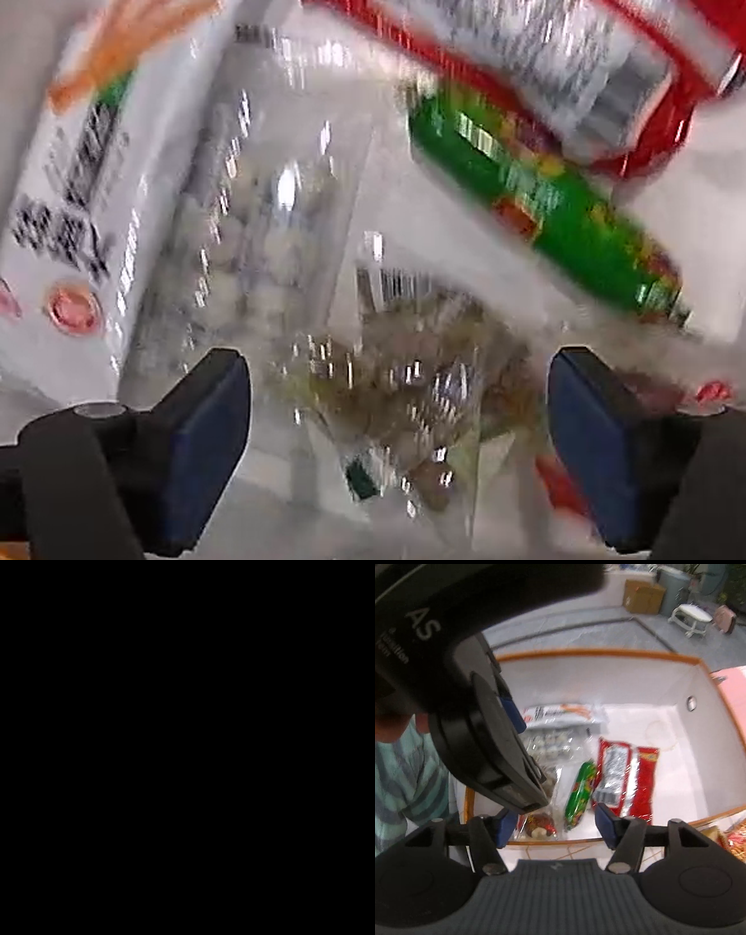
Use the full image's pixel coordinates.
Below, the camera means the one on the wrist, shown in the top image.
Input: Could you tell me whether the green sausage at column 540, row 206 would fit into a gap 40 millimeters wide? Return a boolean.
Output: true
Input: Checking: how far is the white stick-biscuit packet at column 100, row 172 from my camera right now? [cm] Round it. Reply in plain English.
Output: From the lens, the white stick-biscuit packet at column 100, row 172 is about 24 centimeters away.
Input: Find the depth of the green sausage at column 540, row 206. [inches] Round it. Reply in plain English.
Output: In this image, the depth of the green sausage at column 540, row 206 is roughly 9 inches.
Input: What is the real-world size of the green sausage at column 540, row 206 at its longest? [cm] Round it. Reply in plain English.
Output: At its longest, the green sausage at column 540, row 206 measures roughly 9 centimeters.
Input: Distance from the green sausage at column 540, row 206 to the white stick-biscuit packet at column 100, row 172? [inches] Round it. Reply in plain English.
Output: The white stick-biscuit packet at column 100, row 172 and the green sausage at column 540, row 206 sit about 5 inches from each other.
